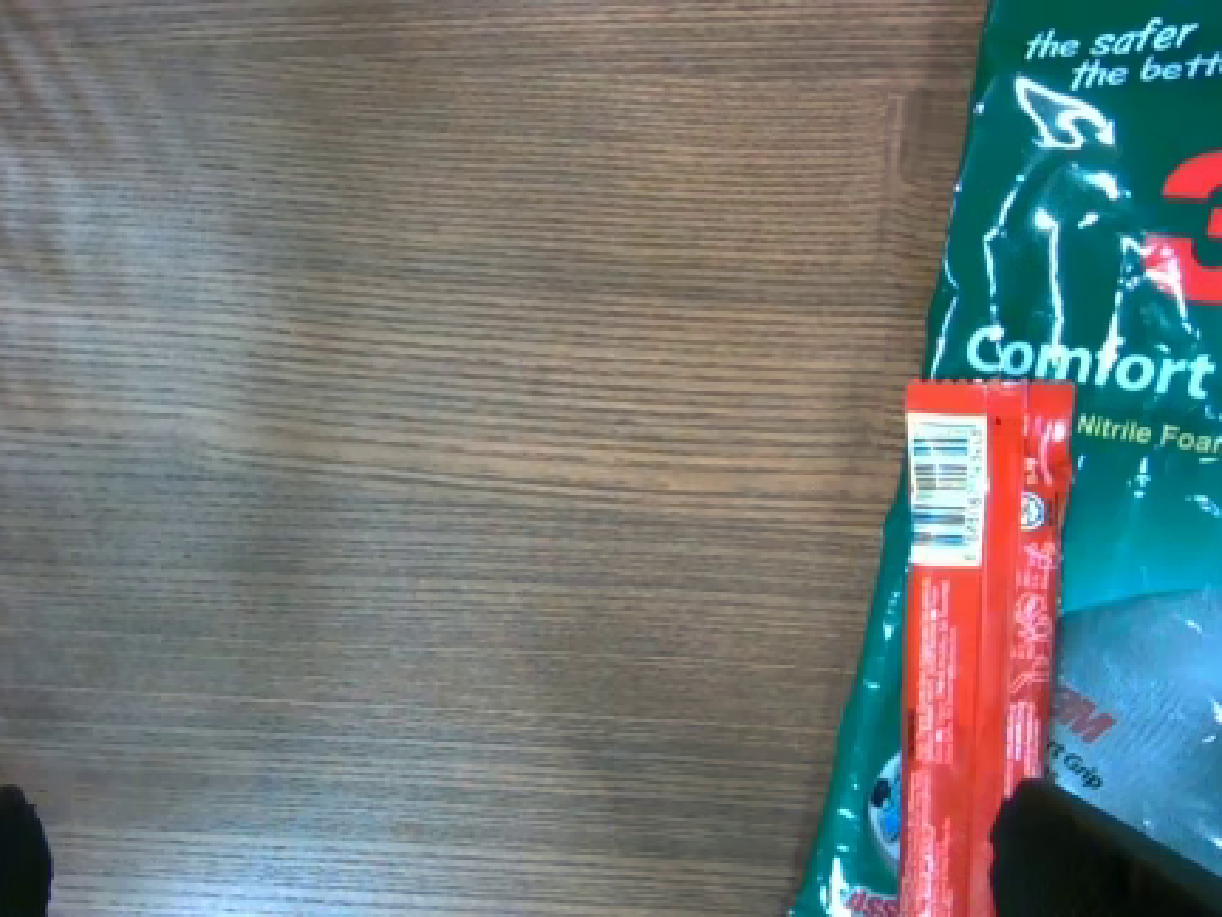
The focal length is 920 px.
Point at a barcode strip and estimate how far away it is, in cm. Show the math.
Location: (949, 437)
Edges: (947, 417), (947, 564)
Size in the image = 564 − 417 = 147 px
Actual size ≈ 3.1 cm
Depth = focal length × actual size / size in the image = 920 × 3.1 / 147 = 19.4 cm
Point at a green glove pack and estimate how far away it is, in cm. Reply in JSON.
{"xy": [1186, 250], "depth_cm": 18.1}
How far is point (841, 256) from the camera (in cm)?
21.1
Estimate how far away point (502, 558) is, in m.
0.222
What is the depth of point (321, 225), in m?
0.222
